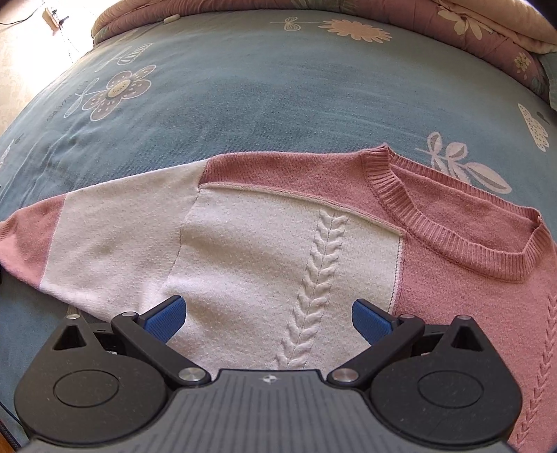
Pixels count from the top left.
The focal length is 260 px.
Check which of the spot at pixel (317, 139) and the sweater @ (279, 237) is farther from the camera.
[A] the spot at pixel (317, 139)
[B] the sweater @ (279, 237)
A
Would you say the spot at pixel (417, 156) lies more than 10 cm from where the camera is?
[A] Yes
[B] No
A
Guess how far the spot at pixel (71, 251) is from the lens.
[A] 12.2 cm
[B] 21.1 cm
B
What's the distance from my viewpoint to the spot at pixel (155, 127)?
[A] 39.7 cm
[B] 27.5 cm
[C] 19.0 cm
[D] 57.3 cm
B
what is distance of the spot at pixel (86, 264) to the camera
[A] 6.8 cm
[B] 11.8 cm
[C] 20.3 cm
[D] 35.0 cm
C
